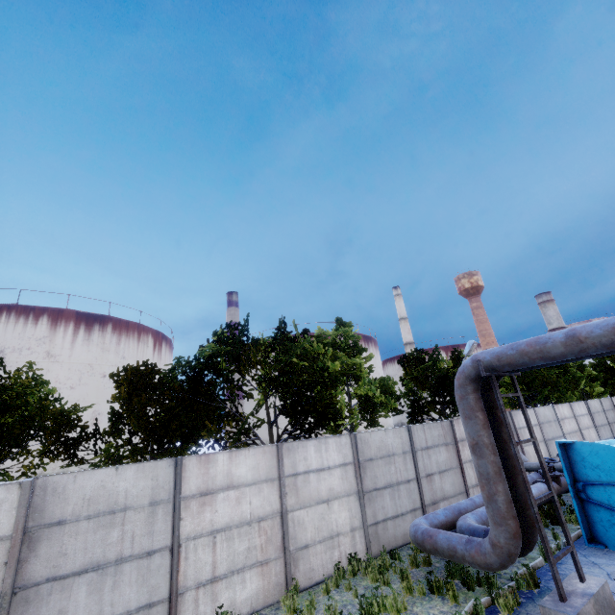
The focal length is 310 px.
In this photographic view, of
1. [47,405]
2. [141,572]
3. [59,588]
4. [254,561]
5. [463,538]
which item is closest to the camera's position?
[59,588]

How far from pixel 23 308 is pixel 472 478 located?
74.1 meters

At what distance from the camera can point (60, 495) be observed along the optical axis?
6.50 metres

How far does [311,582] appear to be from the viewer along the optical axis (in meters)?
8.52

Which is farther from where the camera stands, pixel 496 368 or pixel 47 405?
pixel 47 405

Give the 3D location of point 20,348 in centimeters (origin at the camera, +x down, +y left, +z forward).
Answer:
(725, 5093, 5459)

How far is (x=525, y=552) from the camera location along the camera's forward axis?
22.7 feet

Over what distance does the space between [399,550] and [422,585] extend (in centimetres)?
297

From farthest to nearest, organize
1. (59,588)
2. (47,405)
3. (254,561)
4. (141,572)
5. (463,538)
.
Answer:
1. (47,405)
2. (254,561)
3. (463,538)
4. (141,572)
5. (59,588)

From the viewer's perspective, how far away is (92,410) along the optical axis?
58.2 meters

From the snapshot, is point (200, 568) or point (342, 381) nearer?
point (200, 568)

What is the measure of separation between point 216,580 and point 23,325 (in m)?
69.4

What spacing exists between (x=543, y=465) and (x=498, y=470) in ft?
3.64

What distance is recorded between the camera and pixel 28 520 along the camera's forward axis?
6133 millimetres

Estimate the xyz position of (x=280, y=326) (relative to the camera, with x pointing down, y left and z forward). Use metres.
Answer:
(0.77, 1.12, 12.61)

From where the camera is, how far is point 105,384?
201 ft

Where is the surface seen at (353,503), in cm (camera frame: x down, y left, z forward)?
(640, -149, 1006)

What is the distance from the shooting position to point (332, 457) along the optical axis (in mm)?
10258

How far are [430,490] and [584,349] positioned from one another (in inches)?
348

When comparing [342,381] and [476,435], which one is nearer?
[476,435]

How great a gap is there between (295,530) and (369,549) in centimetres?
280

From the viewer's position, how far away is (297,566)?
8.48 meters

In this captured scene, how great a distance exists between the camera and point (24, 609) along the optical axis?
18.7 ft
